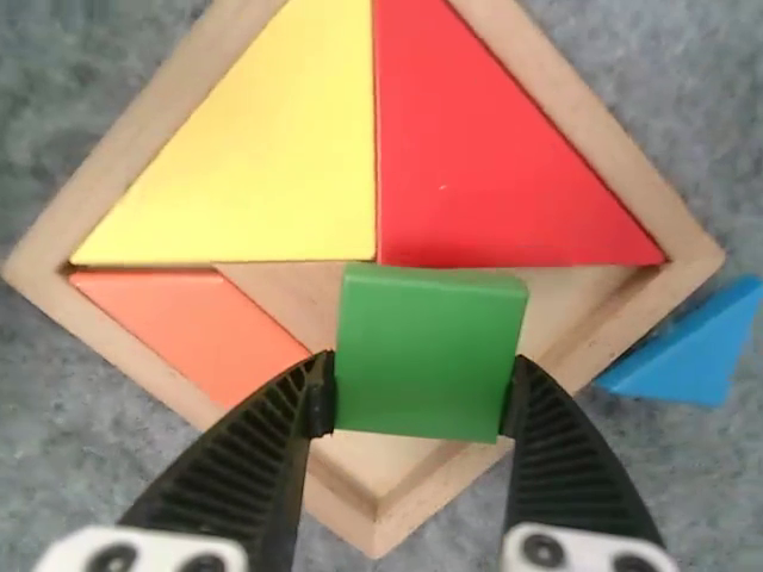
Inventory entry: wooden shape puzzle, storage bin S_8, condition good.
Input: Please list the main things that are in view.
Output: Gripper fingers, wooden tray, coloured blocks, grey surface
Input: Looking at this photo, what's the depth of the green square @ 429,353? Reply in plain English.
Output: 0.110 meters from the camera.
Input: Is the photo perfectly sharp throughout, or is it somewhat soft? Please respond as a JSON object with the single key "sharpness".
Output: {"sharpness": "somewhat soft"}
Input: How wide is the green square @ 429,353 from the gripper's point of view? Reply in plain English.
Output: The green square @ 429,353: about 0.035 meters.
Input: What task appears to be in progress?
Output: Assembling a shape puzzle
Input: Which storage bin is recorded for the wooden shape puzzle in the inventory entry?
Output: The wooden shape puzzle is recorded in storage bin S_8.
